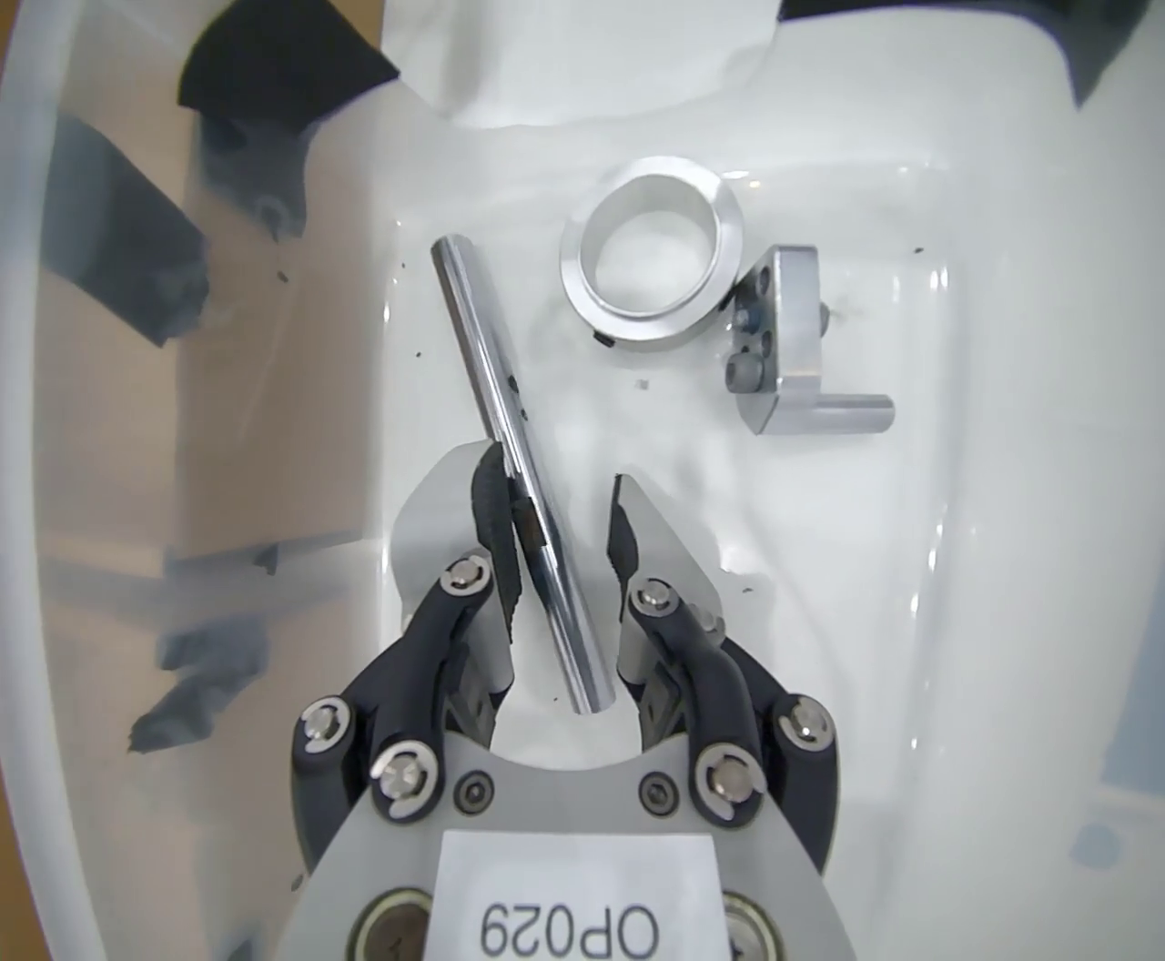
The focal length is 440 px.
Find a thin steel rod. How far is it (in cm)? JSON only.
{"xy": [510, 400], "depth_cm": 13.1}
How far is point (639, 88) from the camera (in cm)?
12.3
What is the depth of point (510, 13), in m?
0.133
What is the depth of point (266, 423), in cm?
12.0
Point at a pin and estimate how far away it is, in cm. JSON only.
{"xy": [792, 356], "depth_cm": 9.6}
